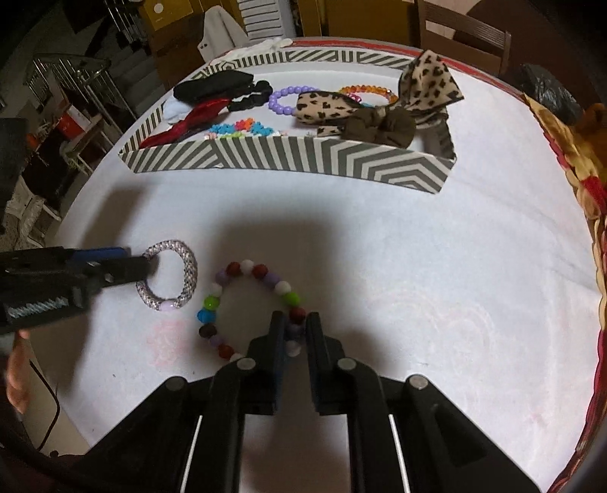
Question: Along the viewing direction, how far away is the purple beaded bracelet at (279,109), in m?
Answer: Roughly 0.209 m.

